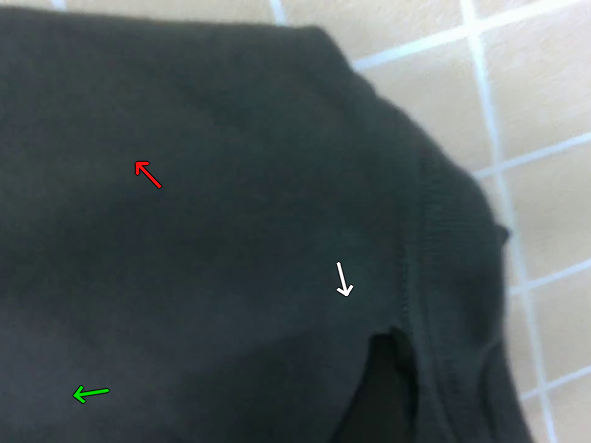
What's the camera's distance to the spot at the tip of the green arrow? 155 millimeters
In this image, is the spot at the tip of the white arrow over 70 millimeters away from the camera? yes
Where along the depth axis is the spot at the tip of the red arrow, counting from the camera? 142 millimeters
